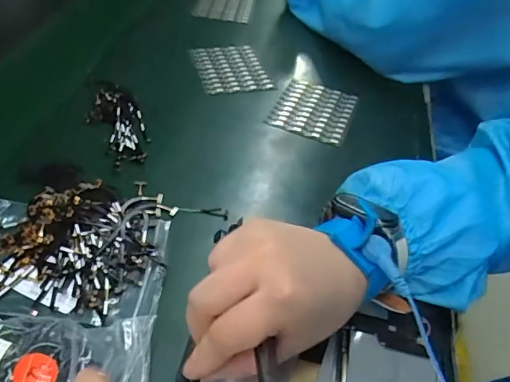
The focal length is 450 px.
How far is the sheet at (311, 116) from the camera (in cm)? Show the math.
Opposite edges: (277, 99), (349, 123)
Real size ~ 8.3 cm
Size in pixels = sqrt((349 - 277)**2 + (123 - 99)**2) = 76 px
Distance = focal length * real size / size in pixels = 450 * 8.3 / 76 = 49.1 cm
